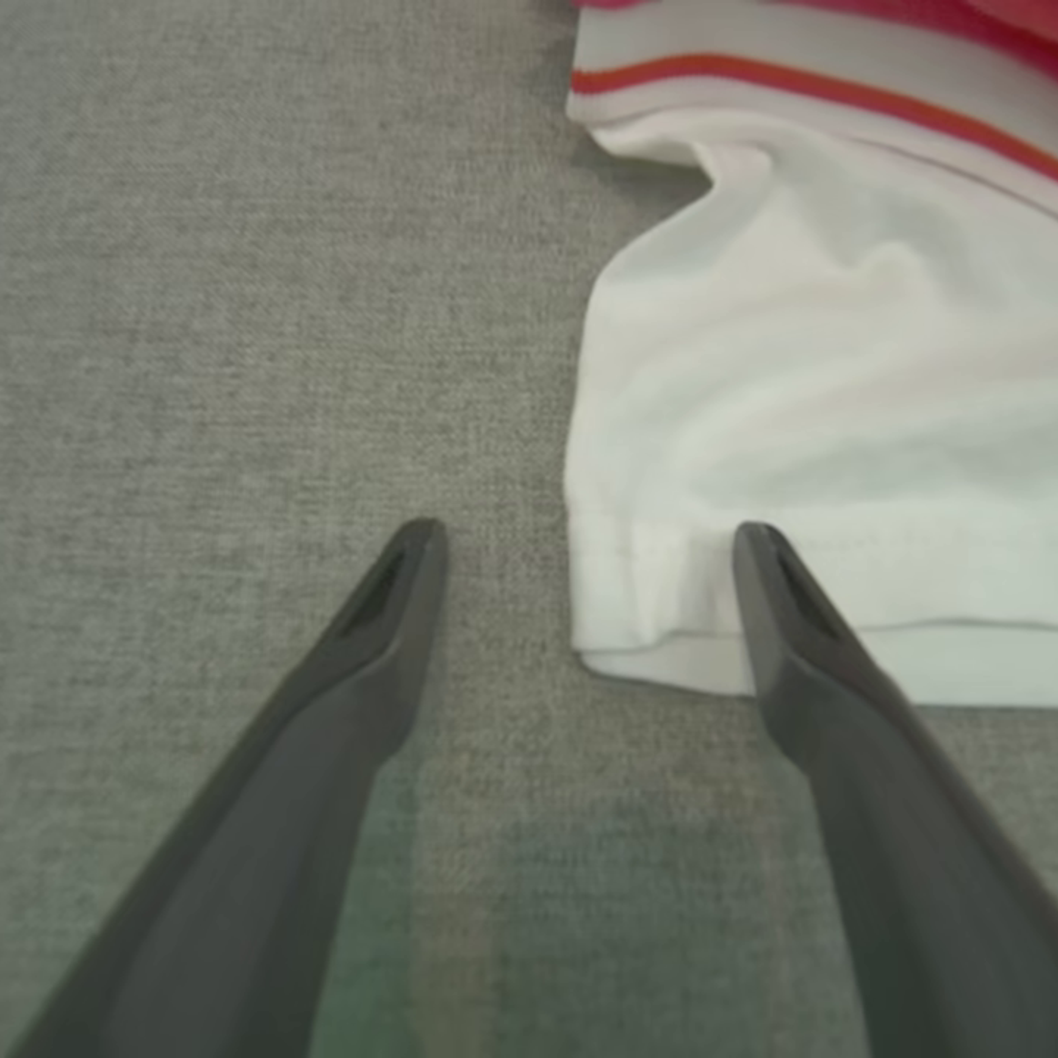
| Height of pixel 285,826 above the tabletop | 2.8cm |
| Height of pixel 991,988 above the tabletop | 3.8cm |
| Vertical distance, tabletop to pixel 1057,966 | 4.0cm |
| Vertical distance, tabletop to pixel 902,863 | 3.1cm |
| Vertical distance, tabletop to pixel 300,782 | 2.7cm |
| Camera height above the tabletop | 9.9cm |
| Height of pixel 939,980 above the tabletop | 3.6cm |
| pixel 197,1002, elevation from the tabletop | 3.6cm |
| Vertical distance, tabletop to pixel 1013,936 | 3.8cm |
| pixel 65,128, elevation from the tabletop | 0.0cm |
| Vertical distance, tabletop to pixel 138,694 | 0.0cm |
